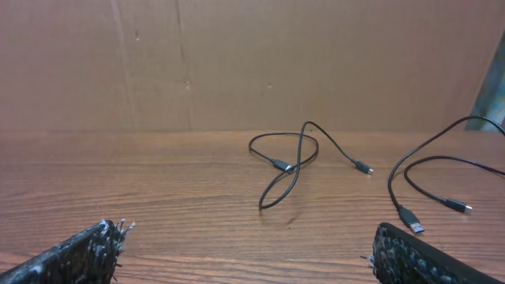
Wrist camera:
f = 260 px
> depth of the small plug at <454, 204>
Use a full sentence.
Relative to the camera, the small plug at <454, 204> sits at a depth of 14.5 inches.
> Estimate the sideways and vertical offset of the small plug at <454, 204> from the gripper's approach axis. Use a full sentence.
To center the small plug at <454, 204> on the tool axis, the gripper moves 11.6 inches right and 6.5 inches down.
